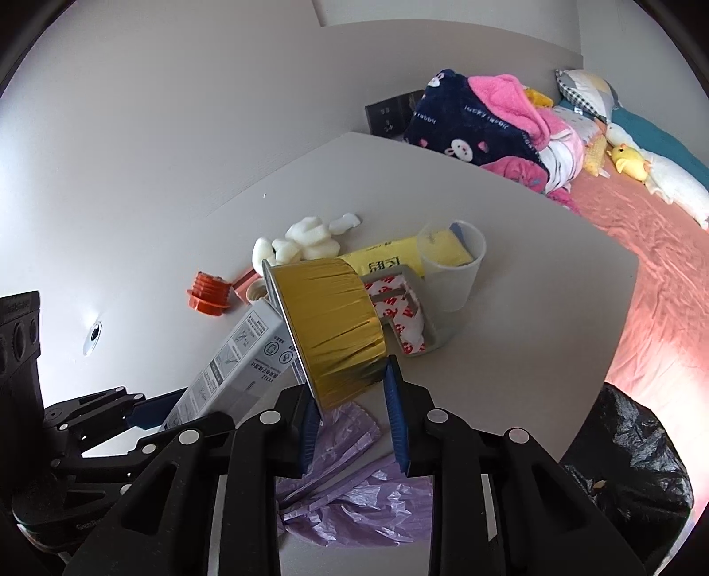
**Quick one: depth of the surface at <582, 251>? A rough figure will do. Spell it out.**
nineteen centimetres

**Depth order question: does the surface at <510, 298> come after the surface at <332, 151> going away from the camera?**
no

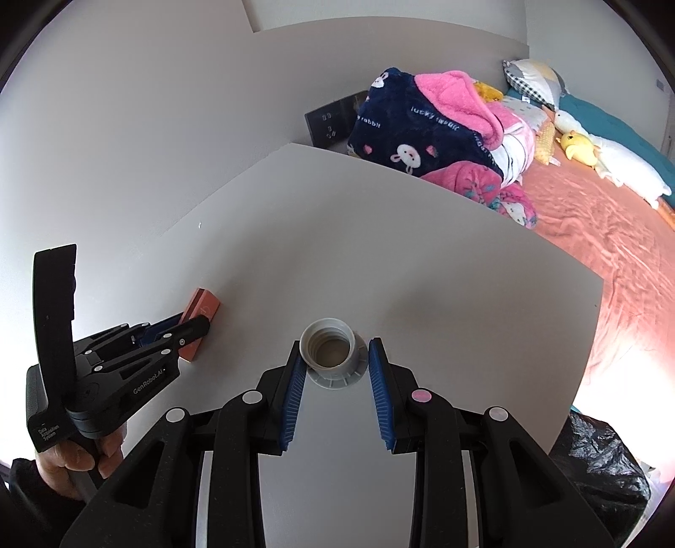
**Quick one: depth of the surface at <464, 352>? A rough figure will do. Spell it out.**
sixteen centimetres

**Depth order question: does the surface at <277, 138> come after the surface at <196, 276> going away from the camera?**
yes

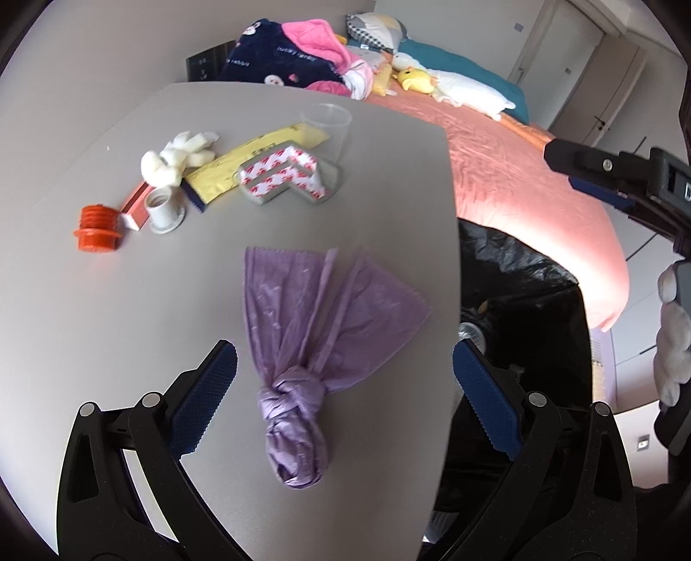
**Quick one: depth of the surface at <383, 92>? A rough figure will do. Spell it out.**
one hundred centimetres

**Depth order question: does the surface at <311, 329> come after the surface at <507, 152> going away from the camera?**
no

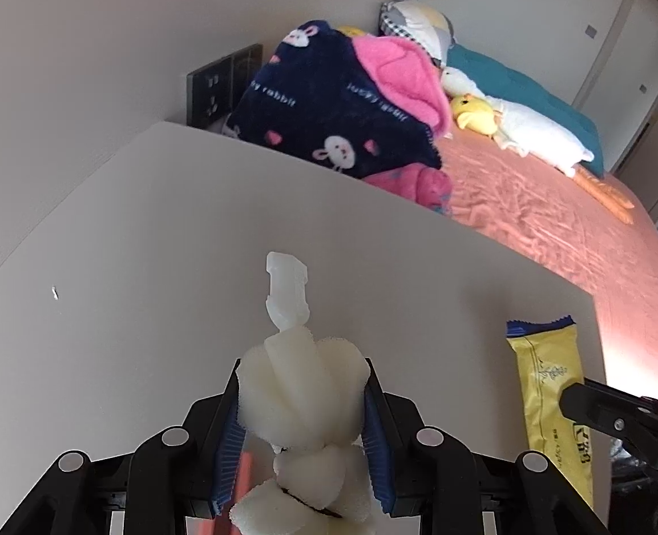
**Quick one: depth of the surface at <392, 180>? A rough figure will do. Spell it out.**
thirty-nine centimetres

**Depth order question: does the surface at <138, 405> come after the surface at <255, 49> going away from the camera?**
no

